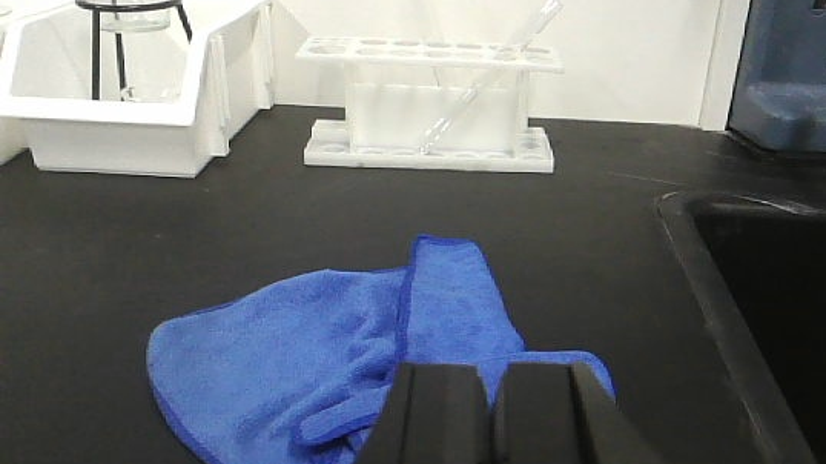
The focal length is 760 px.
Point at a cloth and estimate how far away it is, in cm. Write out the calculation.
Location: (270, 383)
Edge pixels: (186, 443), (504, 308)
Size in pixels = √((504 − 186)² + (443 − 308)²) = 345 px
True size ≈ 17.7 cm
Depth = focal length × true size ÷ size in pixels = 760 × 17.7 ÷ 345 = 39.0 cm
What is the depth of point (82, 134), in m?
0.60
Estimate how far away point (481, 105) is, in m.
0.67
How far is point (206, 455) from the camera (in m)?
0.34
